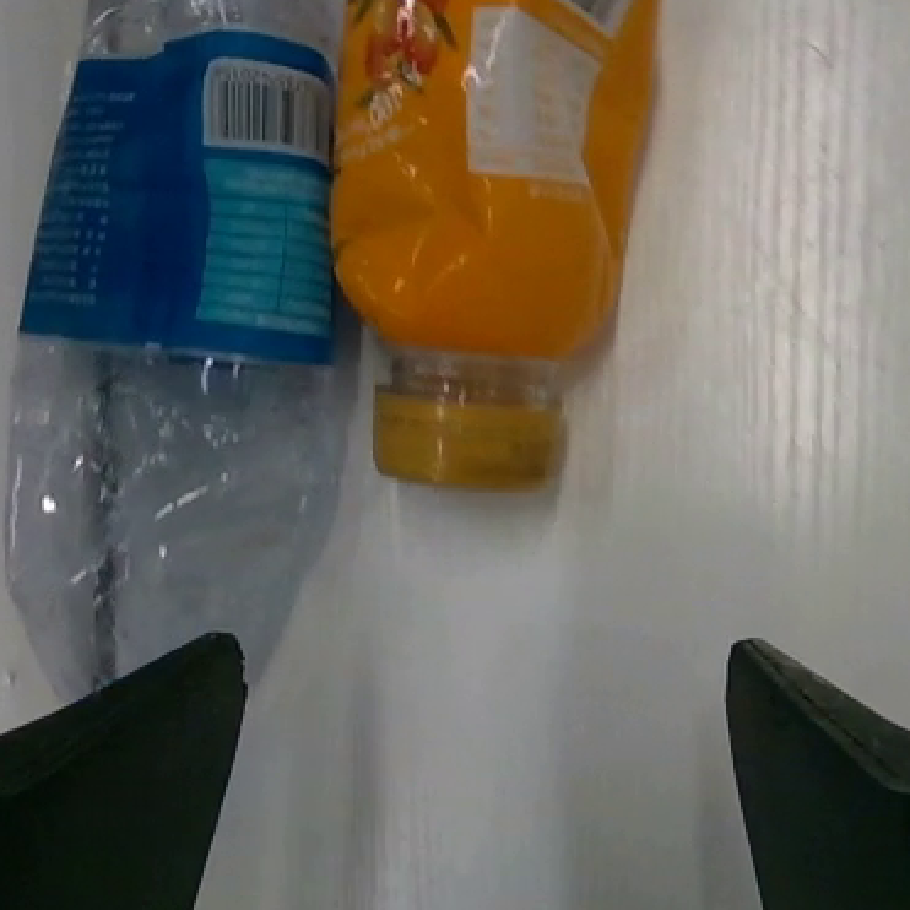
If you faced the camera, which of your ears, left or right, would be nearer to the blue-label bottle at [177, 298]?
Right.

If the blue-label bottle at [177, 298] tows the orange bottle at [491, 187] behind it, which way is the pair heading in the image, right or left?
Left.

